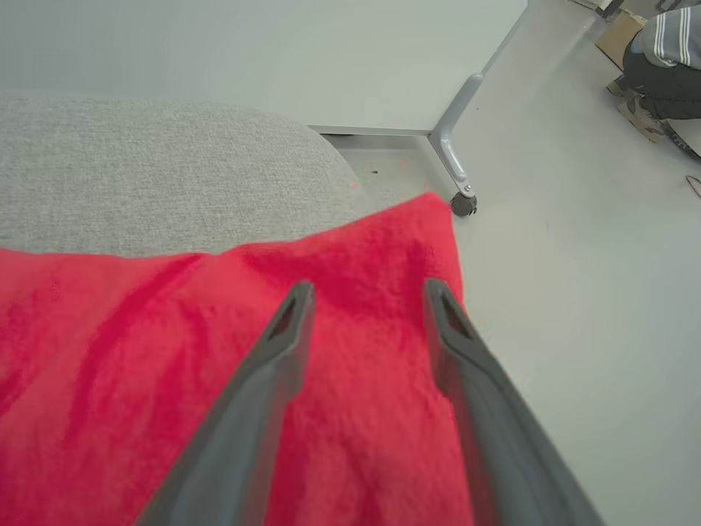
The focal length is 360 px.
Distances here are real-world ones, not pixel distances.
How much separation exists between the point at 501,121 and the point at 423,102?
1.992 ft

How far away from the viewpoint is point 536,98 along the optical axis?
4.884 ft

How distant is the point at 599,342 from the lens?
830mm

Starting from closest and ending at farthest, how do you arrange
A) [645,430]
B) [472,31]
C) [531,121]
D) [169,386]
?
1. [169,386]
2. [472,31]
3. [645,430]
4. [531,121]

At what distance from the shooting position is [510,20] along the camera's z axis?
661 mm

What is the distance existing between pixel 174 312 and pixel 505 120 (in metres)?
1.372

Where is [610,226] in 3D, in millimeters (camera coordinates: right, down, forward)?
(852, -121, 1154)

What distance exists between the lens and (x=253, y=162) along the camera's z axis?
9.27 inches

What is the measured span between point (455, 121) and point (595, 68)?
2060 millimetres

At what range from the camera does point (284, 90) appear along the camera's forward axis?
2.006 feet

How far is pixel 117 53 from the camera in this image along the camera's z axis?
18.11 inches

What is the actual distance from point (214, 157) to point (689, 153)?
2845mm

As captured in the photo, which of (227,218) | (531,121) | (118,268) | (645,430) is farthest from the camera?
(531,121)

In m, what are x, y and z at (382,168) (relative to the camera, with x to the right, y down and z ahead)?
(0.078, -0.221, 0.837)

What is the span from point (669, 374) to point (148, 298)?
118.2 centimetres

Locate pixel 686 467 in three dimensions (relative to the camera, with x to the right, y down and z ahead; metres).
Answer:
(0.700, 0.427, 0.708)

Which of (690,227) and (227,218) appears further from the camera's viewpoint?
(690,227)

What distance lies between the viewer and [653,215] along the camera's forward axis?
4.426 feet

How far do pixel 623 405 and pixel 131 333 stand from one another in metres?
0.953

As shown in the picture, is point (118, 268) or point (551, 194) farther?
point (551, 194)

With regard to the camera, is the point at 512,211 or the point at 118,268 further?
the point at 512,211

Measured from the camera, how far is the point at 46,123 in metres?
0.186

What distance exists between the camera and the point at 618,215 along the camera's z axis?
1216mm
